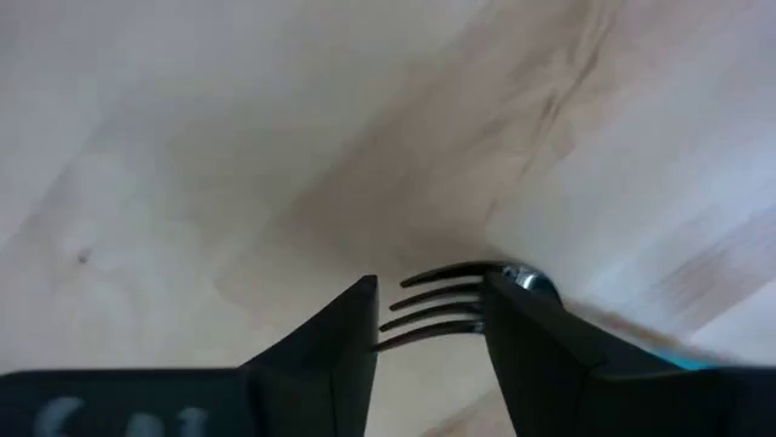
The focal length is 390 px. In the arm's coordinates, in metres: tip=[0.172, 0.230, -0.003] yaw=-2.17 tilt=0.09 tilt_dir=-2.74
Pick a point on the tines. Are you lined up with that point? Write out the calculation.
Tines: pixel (439, 308)
Spot straight below the gripper: (423, 275)
Error right in the image ≈ 0.005 m
Error up in the image ≈ -0.012 m
Image right, in the arm's axes = (cos(yaw), sin(yaw)) = (cos(-2.17), sin(-2.17)) = (-0.564, -0.826)
Image up, in the arm's axes = (-sin(yaw), cos(yaw)) = (0.826, -0.564)
Move = error right × image right + error up × image up = 0.005 × (-0.564, -0.826) + (-0.012) × (0.826, -0.564) = (-0.013, 0.003) m
Target = tip + move = (0.172, 0.230) + (-0.013, 0.003) = (0.159, 0.233) m
Distance to move = √((-0.013)² + 0.003²) = 0.013 m
Lined up (within 0.02 m)? 0.013 < 0.02, so yes
